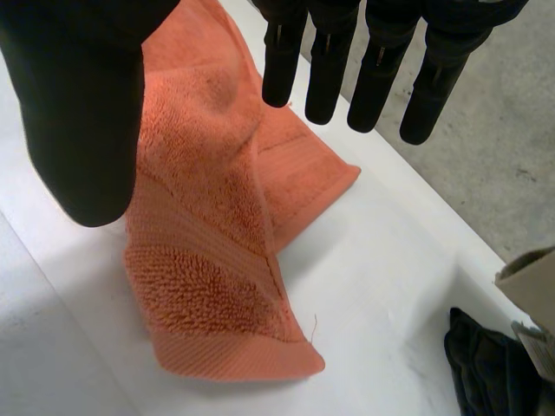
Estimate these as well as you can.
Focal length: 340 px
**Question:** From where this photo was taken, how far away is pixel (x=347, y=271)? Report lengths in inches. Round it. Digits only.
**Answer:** 10

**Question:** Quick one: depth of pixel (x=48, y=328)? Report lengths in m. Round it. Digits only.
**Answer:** 0.13

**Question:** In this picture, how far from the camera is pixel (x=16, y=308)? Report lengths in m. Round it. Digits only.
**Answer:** 0.13

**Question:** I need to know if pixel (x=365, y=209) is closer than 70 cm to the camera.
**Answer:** yes

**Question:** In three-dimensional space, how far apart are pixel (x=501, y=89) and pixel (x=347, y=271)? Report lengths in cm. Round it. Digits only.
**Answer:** 40

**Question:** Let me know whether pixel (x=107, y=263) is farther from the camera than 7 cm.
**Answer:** yes

